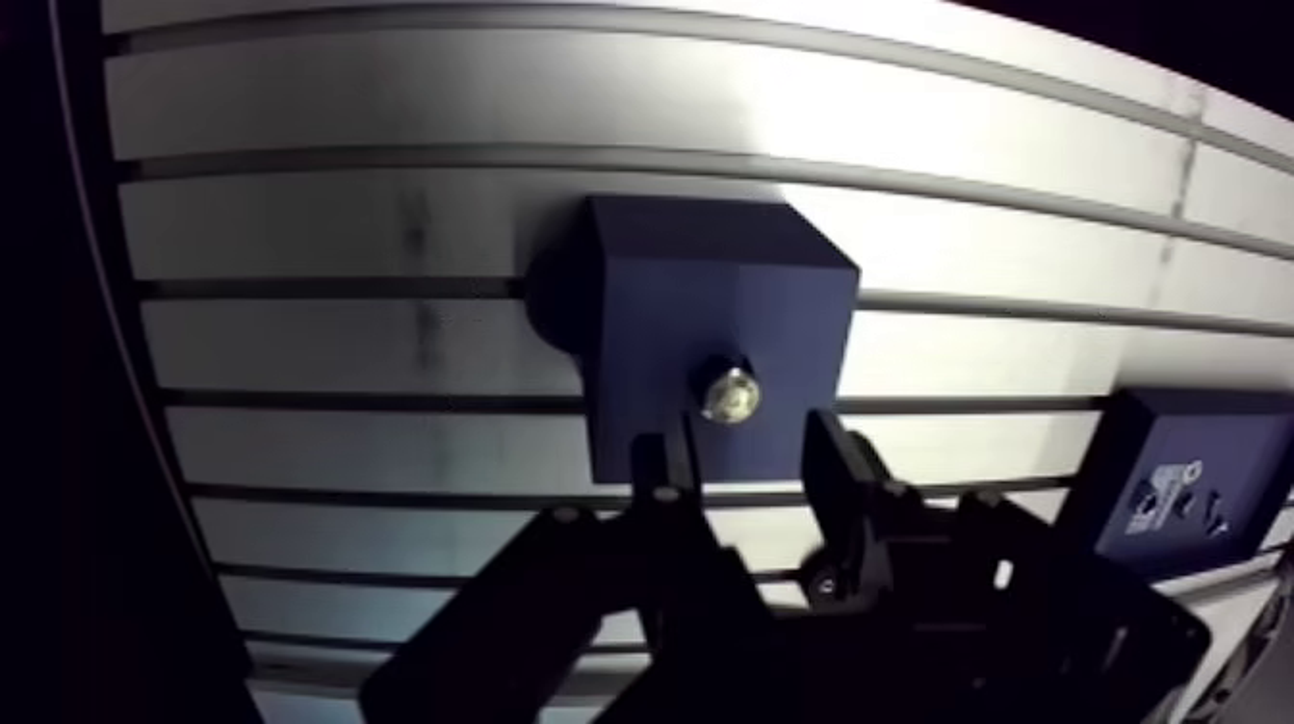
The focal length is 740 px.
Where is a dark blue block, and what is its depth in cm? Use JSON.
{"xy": [724, 280], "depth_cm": 20.3}
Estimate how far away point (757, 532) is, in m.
0.34
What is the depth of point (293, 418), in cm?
28.9
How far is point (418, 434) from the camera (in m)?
0.30
